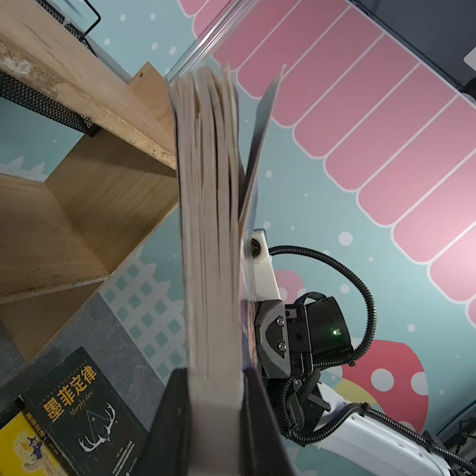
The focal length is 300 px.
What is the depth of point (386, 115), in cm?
69.9
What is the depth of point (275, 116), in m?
0.763
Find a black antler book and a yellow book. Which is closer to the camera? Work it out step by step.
Black antler book: at (79, 416), depth: about 47.7 cm
Yellow book: at (28, 470), depth: about 39.1 cm
Depths: 39.1 < 47.7
Closer: yellow book
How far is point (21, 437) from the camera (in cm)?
41.1
